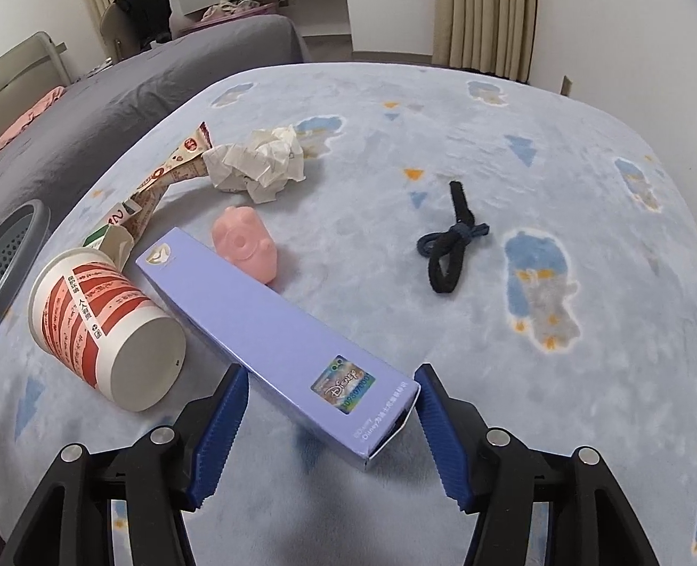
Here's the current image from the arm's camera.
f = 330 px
| measured depth of the spot at pixel (436, 135) | 27.4 cm |
| the spot at pixel (530, 133) distance to camera | 27.7 cm |
| est. distance the spot at pixel (298, 228) to the spot at pixel (465, 217) | 10.7 cm |
| the spot at pixel (465, 217) range from camera | 18.9 cm |
| spatial distance the spot at pixel (436, 135) to the spot at pixel (96, 433) | 35.0 cm |
| true distance the spot at pixel (530, 133) to the spot at pixel (275, 469) | 35.9 cm |
